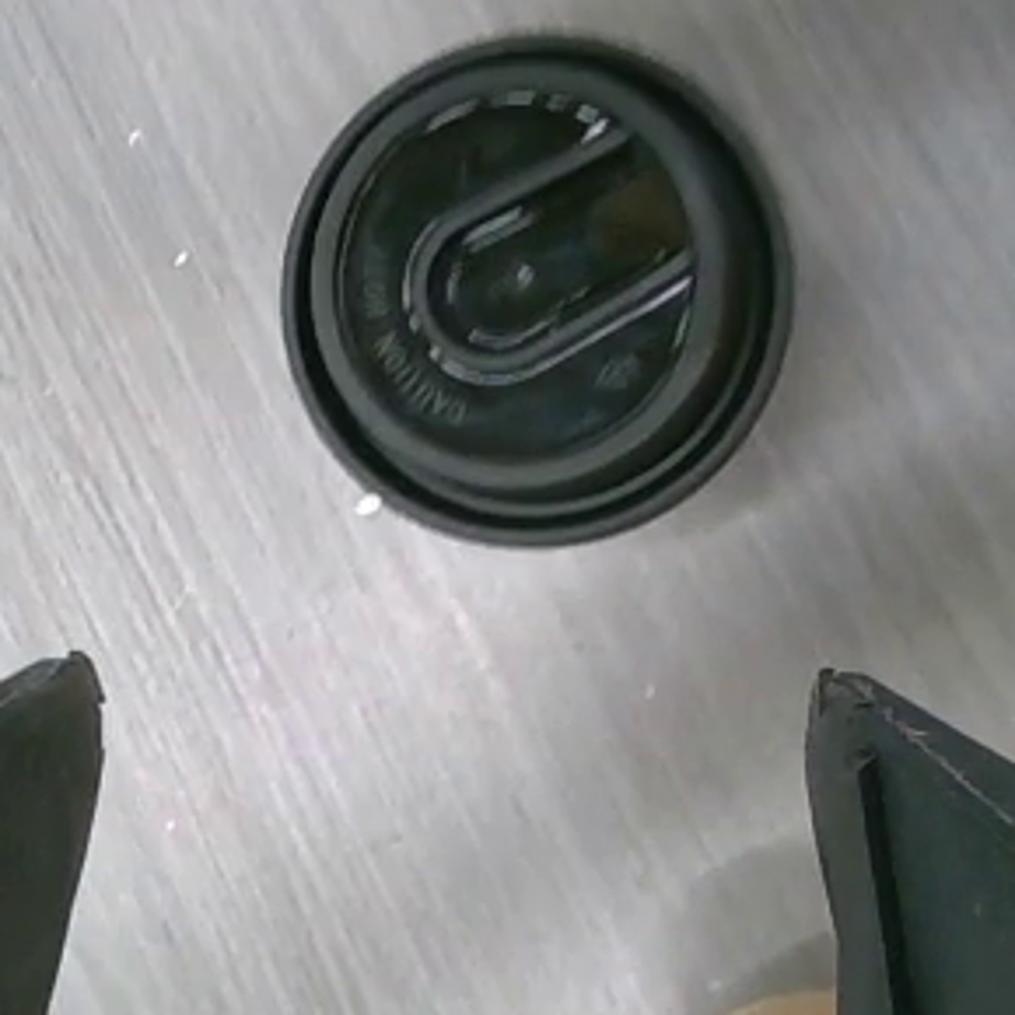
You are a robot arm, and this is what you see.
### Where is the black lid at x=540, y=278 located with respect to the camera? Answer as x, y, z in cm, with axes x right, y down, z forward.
(1.1, -4.3, 22.7)

